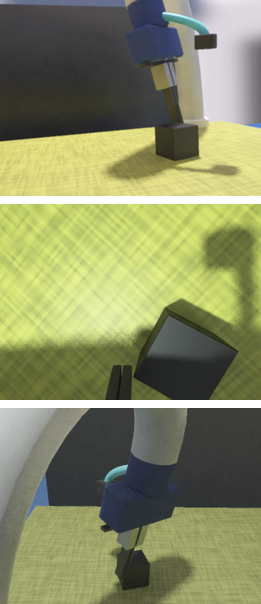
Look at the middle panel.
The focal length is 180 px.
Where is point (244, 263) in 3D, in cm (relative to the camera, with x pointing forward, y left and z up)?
(15.4, -10.0, 3.4)

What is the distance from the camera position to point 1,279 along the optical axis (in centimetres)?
18.9

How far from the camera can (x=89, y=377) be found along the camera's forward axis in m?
0.182

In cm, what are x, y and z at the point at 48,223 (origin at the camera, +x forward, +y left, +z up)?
(17.8, 8.2, 7.8)

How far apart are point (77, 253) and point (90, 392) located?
14.1 cm

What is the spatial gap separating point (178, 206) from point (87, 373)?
0.182m

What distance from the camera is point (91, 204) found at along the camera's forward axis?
17.1cm

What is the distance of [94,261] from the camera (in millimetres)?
174

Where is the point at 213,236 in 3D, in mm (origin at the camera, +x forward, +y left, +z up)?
(156, -74, 59)

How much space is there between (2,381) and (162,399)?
0.174 metres

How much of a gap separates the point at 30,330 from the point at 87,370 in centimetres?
7.4

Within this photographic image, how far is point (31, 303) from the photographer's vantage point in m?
0.186

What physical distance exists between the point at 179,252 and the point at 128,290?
0.193 feet

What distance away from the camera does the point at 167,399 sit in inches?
6.73

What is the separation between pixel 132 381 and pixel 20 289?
149 mm

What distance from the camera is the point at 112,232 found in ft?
0.556

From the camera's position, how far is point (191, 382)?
117 mm

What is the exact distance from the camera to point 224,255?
0.511 feet
